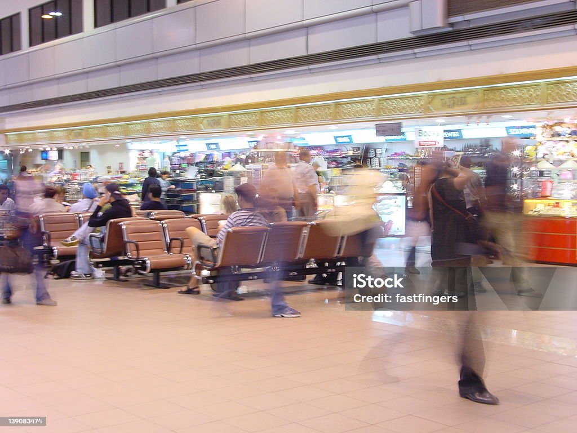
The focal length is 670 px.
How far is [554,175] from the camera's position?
11.5 m

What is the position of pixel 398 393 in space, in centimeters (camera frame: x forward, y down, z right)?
(474, 126, 78)

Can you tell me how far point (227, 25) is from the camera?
15.6 meters

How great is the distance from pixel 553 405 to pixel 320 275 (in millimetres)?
5655

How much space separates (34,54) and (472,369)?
21.2 m

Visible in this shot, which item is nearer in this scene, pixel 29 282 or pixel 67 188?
pixel 29 282

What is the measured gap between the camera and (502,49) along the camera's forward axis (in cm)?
1105

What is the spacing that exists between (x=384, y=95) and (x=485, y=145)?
2154mm

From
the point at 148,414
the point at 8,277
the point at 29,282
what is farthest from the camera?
the point at 29,282

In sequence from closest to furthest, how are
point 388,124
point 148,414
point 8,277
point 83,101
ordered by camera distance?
point 148,414 → point 8,277 → point 388,124 → point 83,101

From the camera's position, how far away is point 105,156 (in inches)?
882

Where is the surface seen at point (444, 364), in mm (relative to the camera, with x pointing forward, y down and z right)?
(5551, 1229, 1299)

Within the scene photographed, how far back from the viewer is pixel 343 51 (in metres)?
13.3

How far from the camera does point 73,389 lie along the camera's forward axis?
15.7 ft

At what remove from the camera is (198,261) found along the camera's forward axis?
27.9 ft

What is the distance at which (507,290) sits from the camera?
9.22 metres

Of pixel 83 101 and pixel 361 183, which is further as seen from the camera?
pixel 83 101

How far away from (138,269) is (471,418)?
6199 millimetres

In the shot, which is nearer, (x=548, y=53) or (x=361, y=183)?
(x=361, y=183)

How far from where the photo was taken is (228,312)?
7.83m

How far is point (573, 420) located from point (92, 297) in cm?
644

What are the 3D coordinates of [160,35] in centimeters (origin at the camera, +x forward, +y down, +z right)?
(1731, -469, -332)

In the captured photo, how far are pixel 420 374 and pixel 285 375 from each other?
3.50 ft
